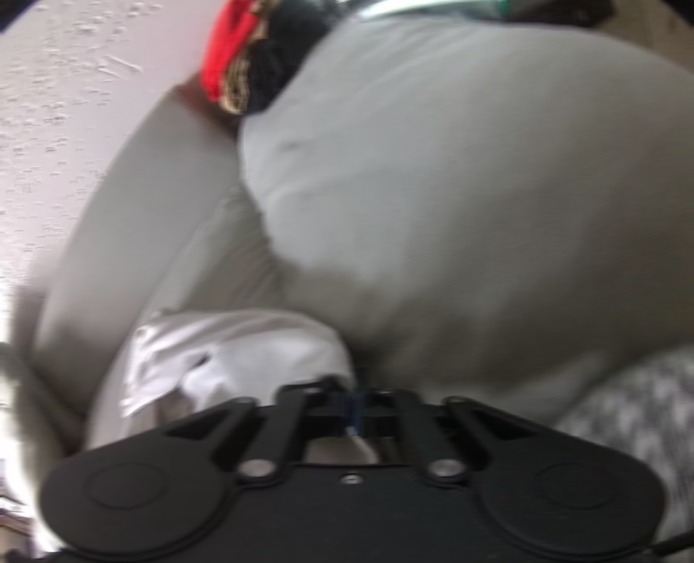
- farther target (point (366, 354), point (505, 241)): Point (366, 354)
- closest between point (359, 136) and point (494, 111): Point (494, 111)
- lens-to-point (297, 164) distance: 0.267 metres
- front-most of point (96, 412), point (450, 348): Point (450, 348)
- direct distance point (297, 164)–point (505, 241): 0.212 metres
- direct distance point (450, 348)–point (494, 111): 0.115 metres
